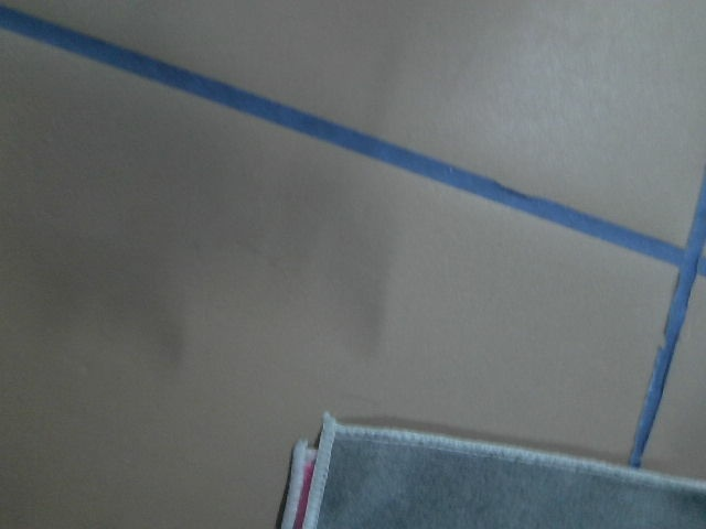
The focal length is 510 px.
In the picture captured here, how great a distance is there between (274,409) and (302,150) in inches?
4.73

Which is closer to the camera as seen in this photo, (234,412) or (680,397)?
(234,412)

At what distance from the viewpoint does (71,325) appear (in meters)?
0.224

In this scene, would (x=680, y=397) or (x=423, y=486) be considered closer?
(x=423, y=486)

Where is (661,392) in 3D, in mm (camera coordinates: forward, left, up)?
(257, -155, -63)

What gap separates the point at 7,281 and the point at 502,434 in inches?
9.20

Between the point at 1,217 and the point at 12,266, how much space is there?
0.022 meters

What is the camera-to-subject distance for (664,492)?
0.825 ft

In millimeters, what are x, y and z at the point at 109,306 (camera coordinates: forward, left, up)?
(226, 107, -17)

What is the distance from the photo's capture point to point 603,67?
261 mm

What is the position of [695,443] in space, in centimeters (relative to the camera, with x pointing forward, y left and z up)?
(25.6, -17.2, -8.9)

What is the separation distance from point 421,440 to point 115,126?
0.655ft

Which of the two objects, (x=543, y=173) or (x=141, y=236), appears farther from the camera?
(x=543, y=173)

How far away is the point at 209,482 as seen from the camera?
228 millimetres

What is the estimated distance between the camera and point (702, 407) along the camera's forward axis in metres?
0.259

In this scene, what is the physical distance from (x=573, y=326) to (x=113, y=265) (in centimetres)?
21.8

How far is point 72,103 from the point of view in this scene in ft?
0.747

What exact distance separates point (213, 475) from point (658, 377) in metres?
0.221

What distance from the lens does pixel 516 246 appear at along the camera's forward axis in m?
0.250

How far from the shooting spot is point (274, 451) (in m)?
0.232

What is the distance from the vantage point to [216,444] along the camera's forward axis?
22.9cm
